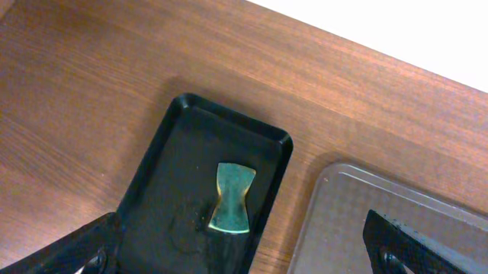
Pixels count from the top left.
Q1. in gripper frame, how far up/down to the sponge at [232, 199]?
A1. down 0.159 m

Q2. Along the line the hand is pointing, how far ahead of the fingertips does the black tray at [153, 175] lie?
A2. 0.238 m

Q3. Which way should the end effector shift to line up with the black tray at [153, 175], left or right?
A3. left

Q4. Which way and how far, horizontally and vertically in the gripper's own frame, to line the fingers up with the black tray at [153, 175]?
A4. left 0.137 m and down 0.143 m

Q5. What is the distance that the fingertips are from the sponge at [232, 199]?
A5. 0.259 m

